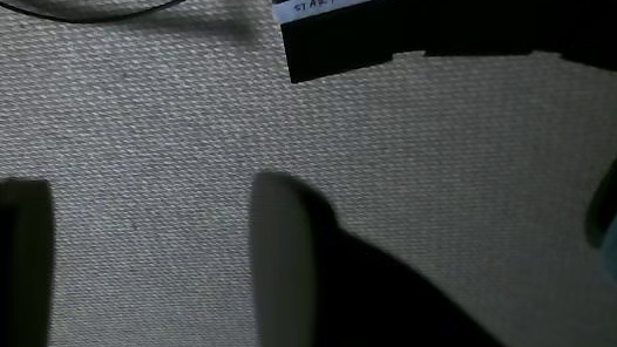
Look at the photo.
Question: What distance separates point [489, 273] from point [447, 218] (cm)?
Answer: 10 centimetres.

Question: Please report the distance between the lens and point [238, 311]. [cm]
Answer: 78 centimetres.

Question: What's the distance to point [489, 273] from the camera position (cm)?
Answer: 78 centimetres.

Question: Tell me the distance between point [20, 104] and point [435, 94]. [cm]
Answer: 39 centimetres.

